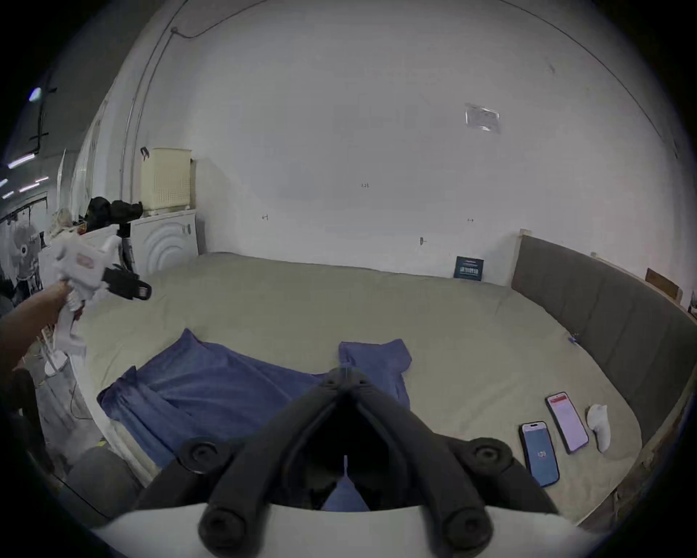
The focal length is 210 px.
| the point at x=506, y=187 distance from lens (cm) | 88.1 |
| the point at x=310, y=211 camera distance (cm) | 116.5 |
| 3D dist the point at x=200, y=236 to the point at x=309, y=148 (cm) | 113.5 |
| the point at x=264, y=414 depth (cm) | 28.9 |
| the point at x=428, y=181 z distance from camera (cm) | 98.2 |
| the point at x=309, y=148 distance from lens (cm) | 103.8 |
